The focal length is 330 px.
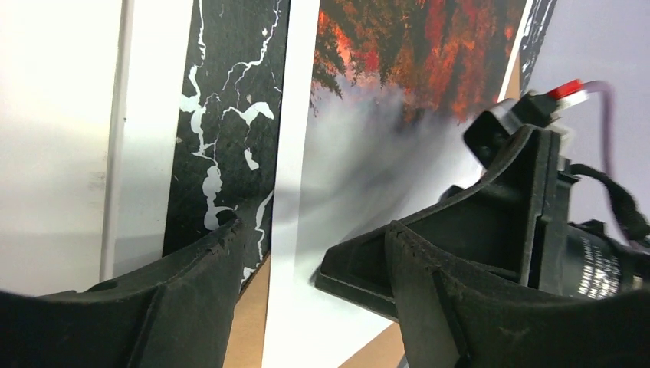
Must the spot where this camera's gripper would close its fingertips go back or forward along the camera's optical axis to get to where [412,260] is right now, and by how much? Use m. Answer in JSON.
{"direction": "back", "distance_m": 0.047}

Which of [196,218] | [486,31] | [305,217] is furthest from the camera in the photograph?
[486,31]

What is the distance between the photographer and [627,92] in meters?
0.382

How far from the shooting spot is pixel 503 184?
0.151 m

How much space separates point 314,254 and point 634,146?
1.388 feet

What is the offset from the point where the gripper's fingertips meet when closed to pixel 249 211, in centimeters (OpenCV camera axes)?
(-3.0, -0.7, 0.3)

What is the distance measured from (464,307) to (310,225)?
0.125m

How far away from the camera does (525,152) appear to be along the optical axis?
156 millimetres

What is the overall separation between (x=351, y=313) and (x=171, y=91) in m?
0.213

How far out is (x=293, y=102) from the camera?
0.150 metres

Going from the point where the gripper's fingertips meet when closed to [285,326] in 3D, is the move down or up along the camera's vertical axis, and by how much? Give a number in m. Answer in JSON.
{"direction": "down", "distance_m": 0.067}

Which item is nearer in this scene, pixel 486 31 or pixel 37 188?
pixel 37 188

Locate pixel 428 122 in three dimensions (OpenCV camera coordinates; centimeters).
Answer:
(8.2, -4.8, 24.5)

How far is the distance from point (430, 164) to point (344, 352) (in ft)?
0.557

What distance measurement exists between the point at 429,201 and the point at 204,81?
229mm

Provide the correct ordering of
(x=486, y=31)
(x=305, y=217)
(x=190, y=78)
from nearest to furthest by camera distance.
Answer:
(x=190, y=78) < (x=305, y=217) < (x=486, y=31)

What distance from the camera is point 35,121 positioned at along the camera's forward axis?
84 millimetres

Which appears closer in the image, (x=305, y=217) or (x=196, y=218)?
(x=196, y=218)

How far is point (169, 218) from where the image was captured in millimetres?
125

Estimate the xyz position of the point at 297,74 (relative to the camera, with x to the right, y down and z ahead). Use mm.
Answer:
(-10, -49, 146)

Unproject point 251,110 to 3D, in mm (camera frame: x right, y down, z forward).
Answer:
(-28, -31, 136)

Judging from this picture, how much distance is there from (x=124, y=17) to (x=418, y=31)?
0.164 meters

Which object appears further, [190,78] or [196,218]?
[196,218]

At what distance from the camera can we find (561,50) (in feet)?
1.373

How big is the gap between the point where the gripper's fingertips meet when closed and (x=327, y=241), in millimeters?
56

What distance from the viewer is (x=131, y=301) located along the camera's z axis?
5.9 cm

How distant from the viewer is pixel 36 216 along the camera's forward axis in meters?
0.091
